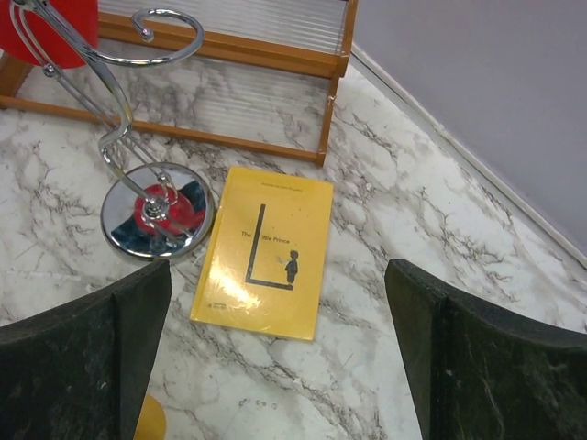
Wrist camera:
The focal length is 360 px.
Camera distance of the red cup at 61,54? Answer in cm. Answer in JSON. -> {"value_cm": 28.5}
Is the breadth of the yellow book at 260,284 smaller than 24 cm? Answer in JSON. -> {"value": true}
If I drew a straight line from the red cup at 61,54 to the yellow book at 260,284, how long would it be? Answer in cm. Answer in JSON. -> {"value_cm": 30.0}
